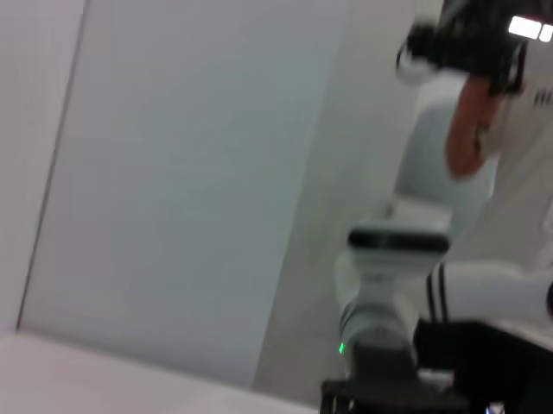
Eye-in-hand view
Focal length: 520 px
From the lens, the spot at pixel 201,335 is about 89.8 centimeters away.
In this image, the depth of the spot at pixel 149,69 is roughly 87.5 centimeters.
The spot at pixel 262,17 and the spot at pixel 79,55 are 30.6 centimeters apart.
The z-distance from the camera to the spot at pixel 79,55 is 86.8 centimeters.
The estimated depth of the spot at pixel 239,288 from the camera is 90.1 centimeters.
The camera is separated from the spot at pixel 262,17 by 87.4 centimeters.
